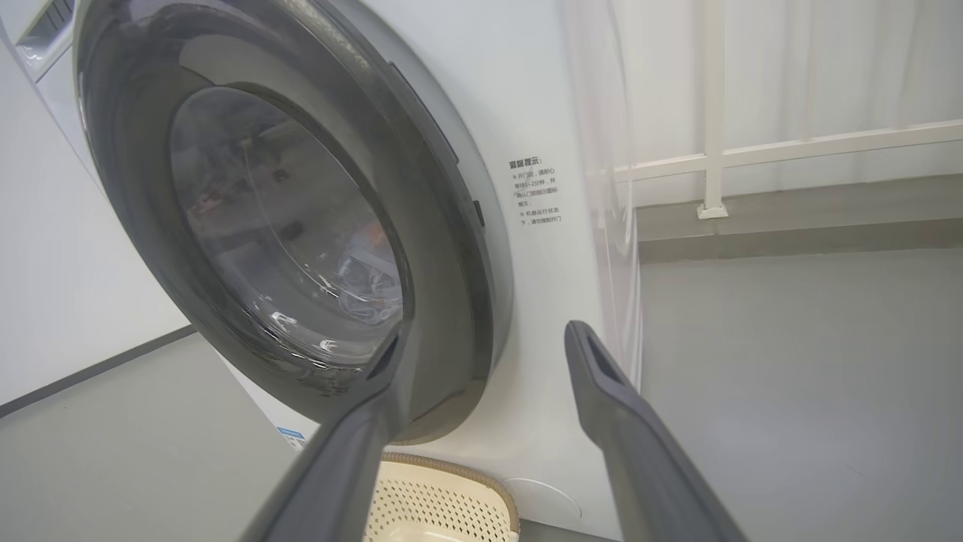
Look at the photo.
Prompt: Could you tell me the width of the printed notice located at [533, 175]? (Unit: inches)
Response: 1.2 in

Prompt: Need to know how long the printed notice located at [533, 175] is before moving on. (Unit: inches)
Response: 1.8 in

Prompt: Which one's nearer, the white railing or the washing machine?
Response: The washing machine

